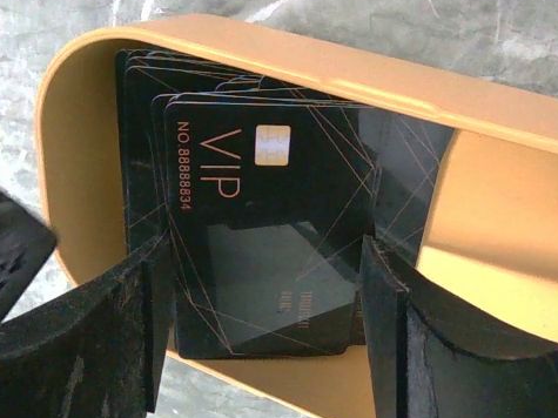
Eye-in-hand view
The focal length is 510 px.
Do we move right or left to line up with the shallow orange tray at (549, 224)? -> Should be right.
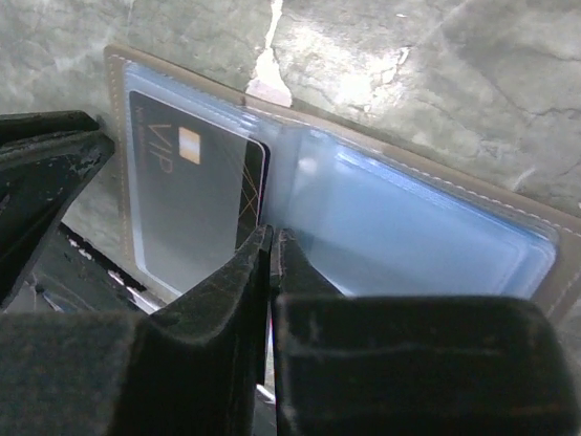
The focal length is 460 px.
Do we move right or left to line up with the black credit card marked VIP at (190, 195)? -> Should be left.
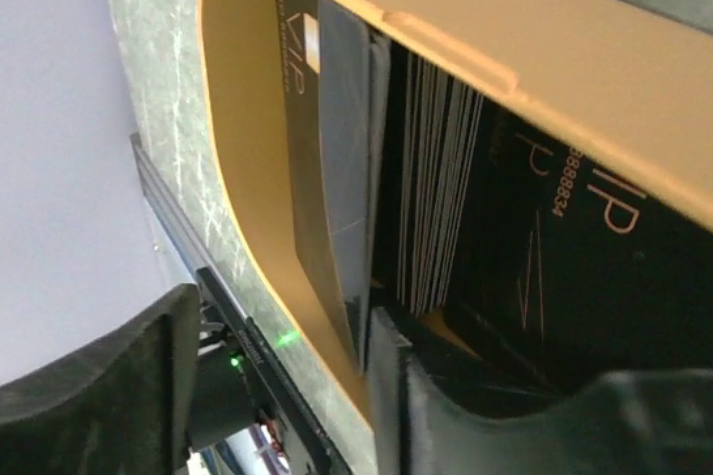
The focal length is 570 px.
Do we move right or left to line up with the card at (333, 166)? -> Should be right.
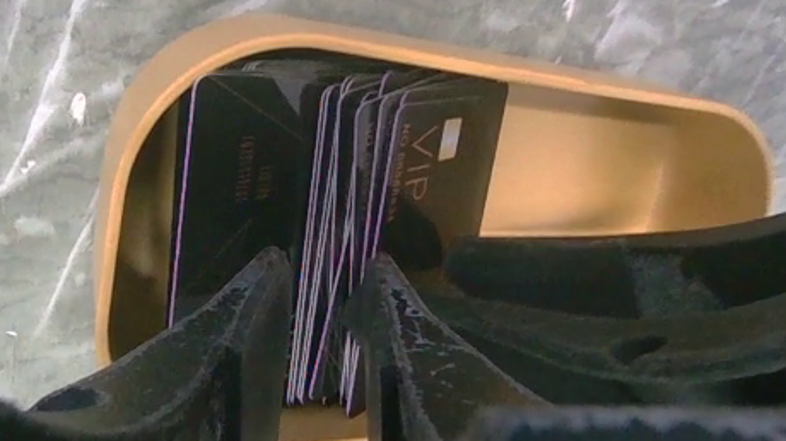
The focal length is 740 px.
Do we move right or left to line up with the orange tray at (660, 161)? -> Should be right.
